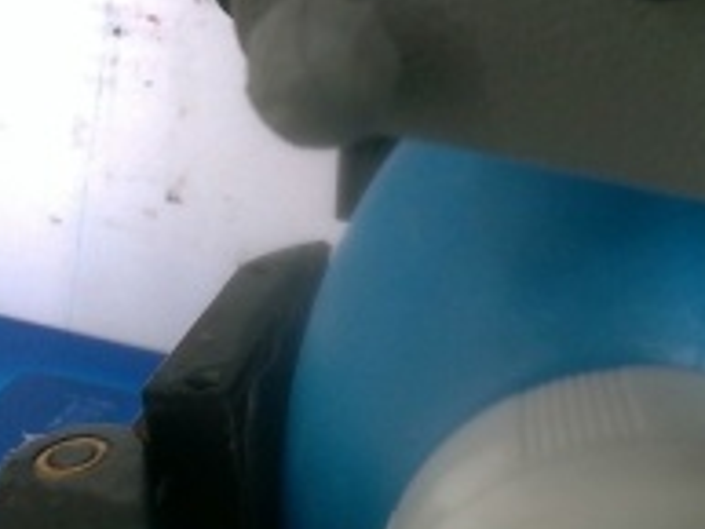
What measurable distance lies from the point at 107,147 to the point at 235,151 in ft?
0.193

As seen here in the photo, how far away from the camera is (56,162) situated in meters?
0.384

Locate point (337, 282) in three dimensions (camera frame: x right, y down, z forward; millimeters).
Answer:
(-1, 2, 78)

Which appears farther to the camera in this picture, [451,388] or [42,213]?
[42,213]

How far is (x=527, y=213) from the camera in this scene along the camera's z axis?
6.8 centimetres

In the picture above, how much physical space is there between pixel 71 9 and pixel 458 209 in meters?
0.334

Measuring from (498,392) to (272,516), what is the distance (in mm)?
29

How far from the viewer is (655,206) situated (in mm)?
65

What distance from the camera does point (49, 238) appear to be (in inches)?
15.62

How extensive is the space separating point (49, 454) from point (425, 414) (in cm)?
3.3

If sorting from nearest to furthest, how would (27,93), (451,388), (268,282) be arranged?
1. (451,388)
2. (268,282)
3. (27,93)

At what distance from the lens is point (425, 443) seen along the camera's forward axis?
0.069 m

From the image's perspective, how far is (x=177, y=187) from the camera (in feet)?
1.243

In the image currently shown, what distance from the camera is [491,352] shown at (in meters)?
0.067

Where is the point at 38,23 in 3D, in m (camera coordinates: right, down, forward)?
(-0.135, -0.106, 0.365)

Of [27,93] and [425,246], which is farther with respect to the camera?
[27,93]

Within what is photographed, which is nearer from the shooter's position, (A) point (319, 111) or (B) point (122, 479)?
(A) point (319, 111)

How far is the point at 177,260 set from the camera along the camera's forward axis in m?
0.391

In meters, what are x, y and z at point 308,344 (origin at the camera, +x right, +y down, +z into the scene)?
(-0.004, 0.008, 0.080)

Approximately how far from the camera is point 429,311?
0.071 m

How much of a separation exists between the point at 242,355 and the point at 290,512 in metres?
0.017

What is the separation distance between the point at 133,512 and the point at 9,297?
1.229 ft

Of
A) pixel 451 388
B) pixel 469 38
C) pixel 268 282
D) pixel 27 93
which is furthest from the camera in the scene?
pixel 27 93
